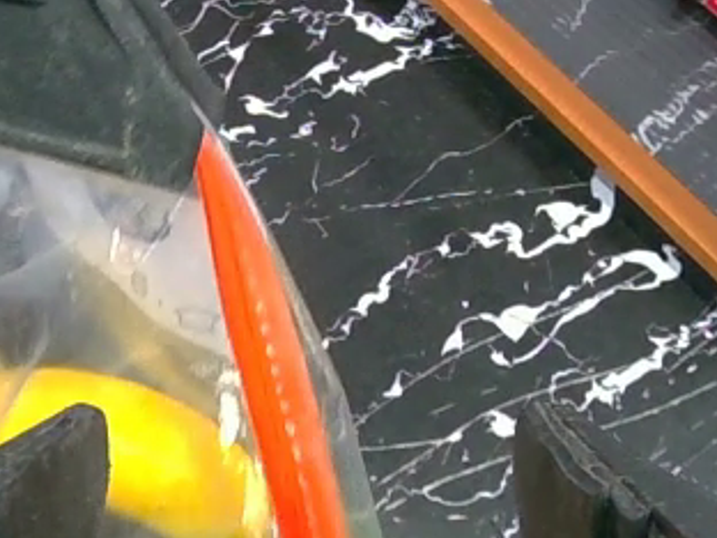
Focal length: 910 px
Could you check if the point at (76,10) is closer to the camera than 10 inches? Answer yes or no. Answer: Yes.
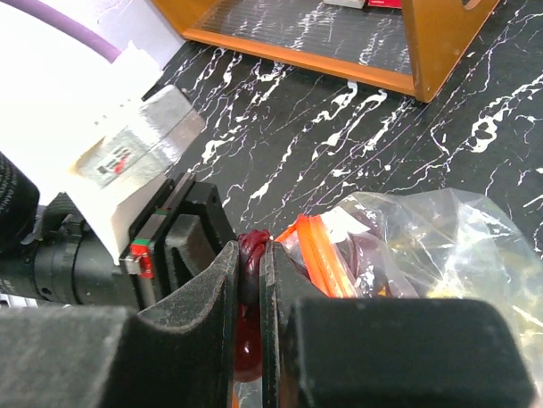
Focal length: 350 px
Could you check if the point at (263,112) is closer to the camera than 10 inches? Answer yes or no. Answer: No.
